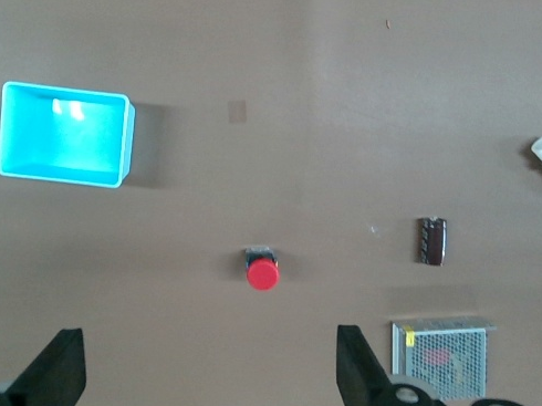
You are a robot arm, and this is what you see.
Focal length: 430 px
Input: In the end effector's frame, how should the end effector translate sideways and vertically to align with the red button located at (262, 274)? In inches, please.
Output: Right 1.5 inches; down 3.5 inches
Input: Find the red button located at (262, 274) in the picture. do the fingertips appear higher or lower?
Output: Lower
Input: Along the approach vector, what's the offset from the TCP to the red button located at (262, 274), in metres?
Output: 0.348 metres
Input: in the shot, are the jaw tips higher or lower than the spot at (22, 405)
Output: Higher
